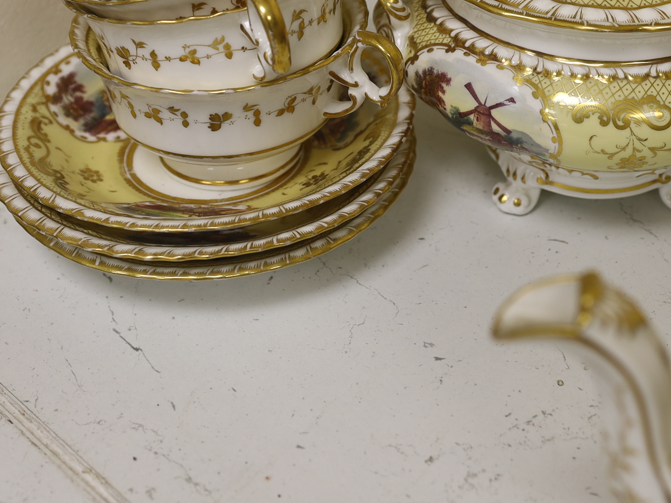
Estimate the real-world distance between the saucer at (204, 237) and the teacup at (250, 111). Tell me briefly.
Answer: 45 mm or so.
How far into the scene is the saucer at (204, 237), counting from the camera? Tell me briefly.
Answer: Its depth is about 524 mm.
